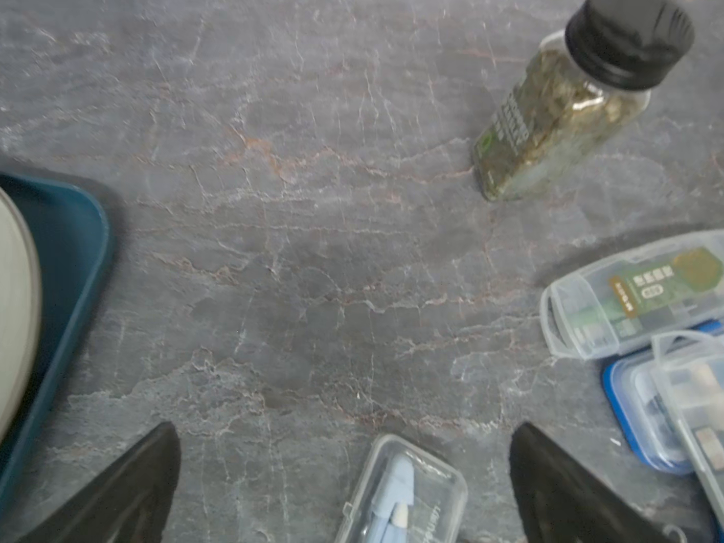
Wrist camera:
- The gripper must shift which way to line up with the herb jar @ (596,66), left or right? Tell me briefly.
- The answer is right.
- How far must the end effector move forward until its tips are level with the blue tray @ (61,211), in metres? No need to be exact. Tell me briefly.
- The blue tray @ (61,211) is 0.11 metres ahead.
- how about the herb jar @ (596,66), up or down from the gripper axis in the gripper cam? Tell me briefly.
- Nudge it up.
